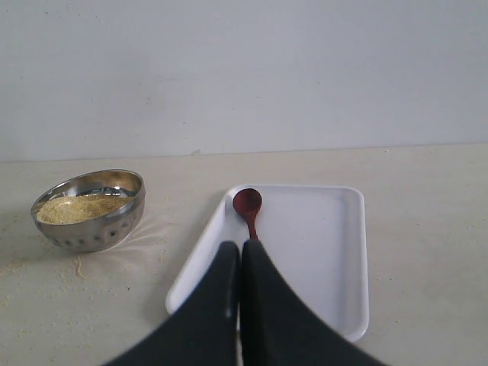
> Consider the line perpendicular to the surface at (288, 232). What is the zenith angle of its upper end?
0°
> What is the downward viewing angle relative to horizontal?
28°
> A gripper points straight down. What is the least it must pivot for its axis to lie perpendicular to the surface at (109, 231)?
67°
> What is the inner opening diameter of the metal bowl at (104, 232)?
128 millimetres
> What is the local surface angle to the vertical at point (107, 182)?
37°
